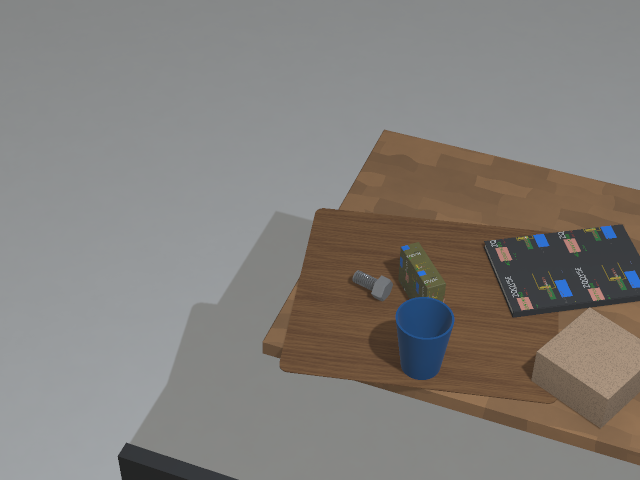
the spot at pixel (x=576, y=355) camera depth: 1.60 m
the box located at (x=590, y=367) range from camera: 1.58 m
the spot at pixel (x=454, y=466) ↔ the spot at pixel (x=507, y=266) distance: 0.75 m
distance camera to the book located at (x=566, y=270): 1.79 m
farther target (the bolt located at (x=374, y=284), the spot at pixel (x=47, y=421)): The spot at pixel (x=47, y=421)
